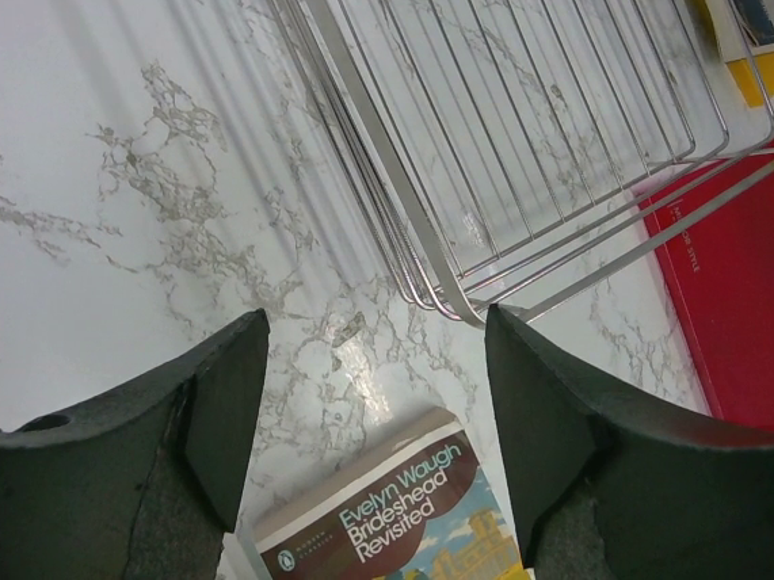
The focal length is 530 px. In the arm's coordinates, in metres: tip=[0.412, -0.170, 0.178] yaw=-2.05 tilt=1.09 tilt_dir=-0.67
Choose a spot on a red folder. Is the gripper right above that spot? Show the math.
Red folder: at (735, 268)
Spot straight below the gripper: (278, 338)
Error right in the image ≈ 0.373 m
Error up in the image ≈ 0.059 m
Image right, in the arm's axes = (cos(yaw), sin(yaw)) = (cos(-2.05), sin(-2.05)) = (-0.461, -0.887)
Image up, in the arm's axes = (-sin(yaw), cos(yaw)) = (0.887, -0.461)
Move = error right × image right + error up × image up = 0.373 × (-0.461, -0.887) + 0.059 × (0.887, -0.461) = (-0.120, -0.358) m
Target = tip + move = (0.412, -0.170) + (-0.120, -0.358) = (0.292, -0.528) m
Distance to move = √((-0.120)² + (-0.358)²) = 0.378 m
Lined up (within 0.02 m)? 0.378 ≥ 0.02, so no
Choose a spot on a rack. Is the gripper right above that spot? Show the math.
Rack: at (513, 84)
Spot straight below the gripper: (278, 338)
Error right in the image ≈ 0.163 m
Error up in the image ≈ 0.184 m
Image right, in the arm's axes = (cos(yaw), sin(yaw)) = (cos(-2.05), sin(-2.05)) = (-0.461, -0.887)
Image up, in the arm's axes = (-sin(yaw), cos(yaw)) = (0.887, -0.461)
Move = error right × image right + error up × image up = 0.163 × (-0.461, -0.887) + 0.184 × (0.887, -0.461) = (0.088, -0.229) m
Target = tip + move = (0.412, -0.170) + (0.088, -0.229) = (0.500, -0.399) m
Distance to move = √(0.088² + (-0.229)²) = 0.245 m
Lined up (within 0.02 m)? 0.245 ≥ 0.02, so no
